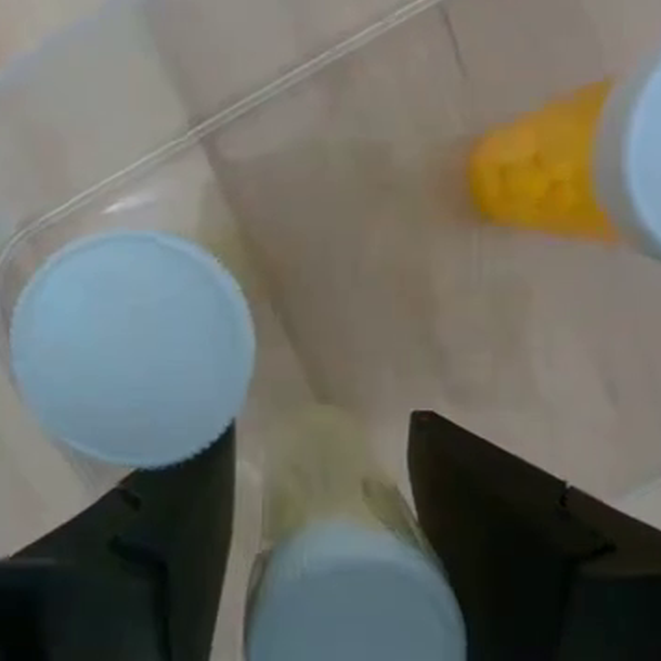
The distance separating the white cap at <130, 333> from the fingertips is 6.1 cm.
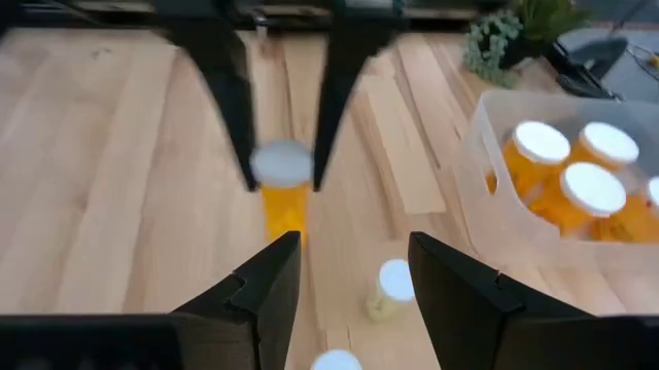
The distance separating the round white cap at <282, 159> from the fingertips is 5.4 cm.
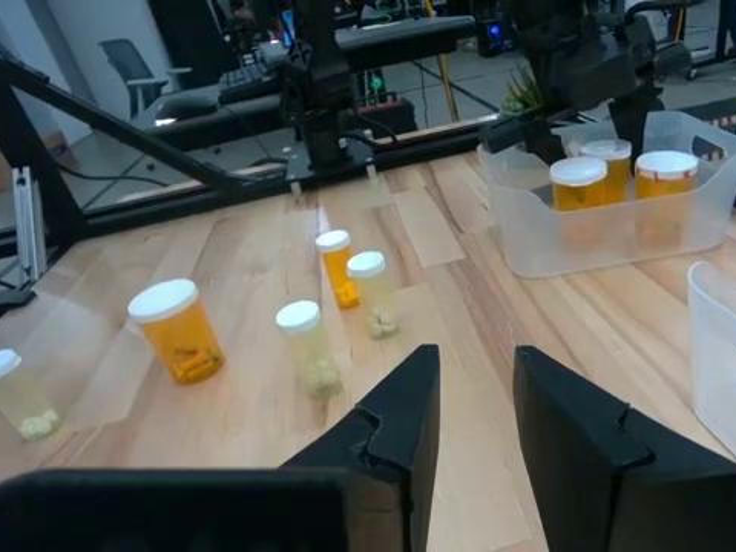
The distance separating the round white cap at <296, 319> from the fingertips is 20.4 cm.
